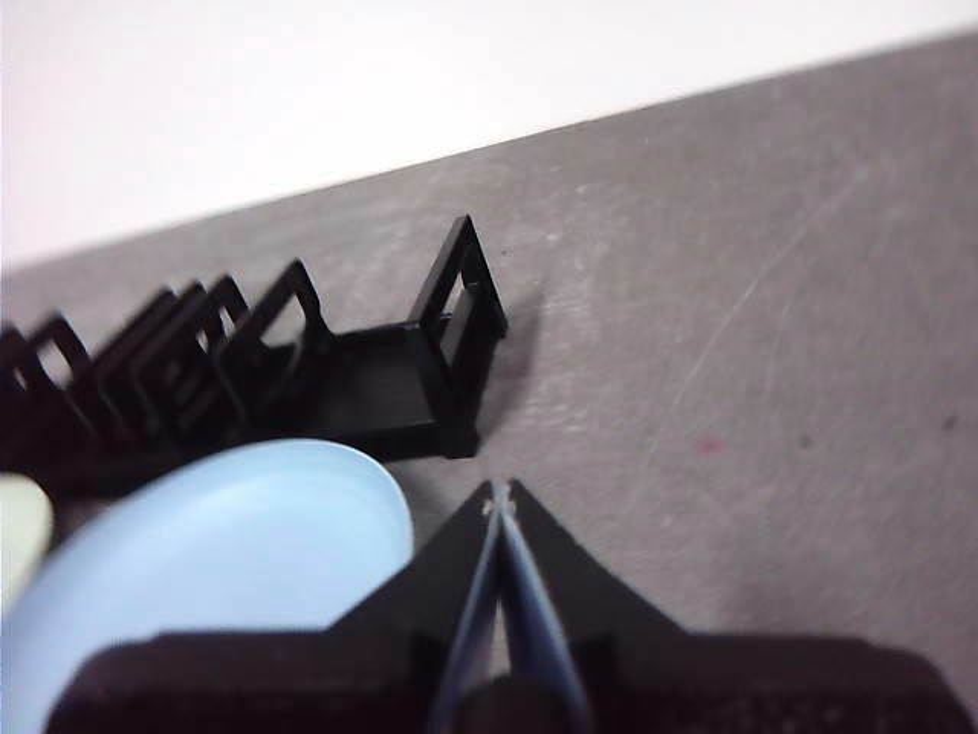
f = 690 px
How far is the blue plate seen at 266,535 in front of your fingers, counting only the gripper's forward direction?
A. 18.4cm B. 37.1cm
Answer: A
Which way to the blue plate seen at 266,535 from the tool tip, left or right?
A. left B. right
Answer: A
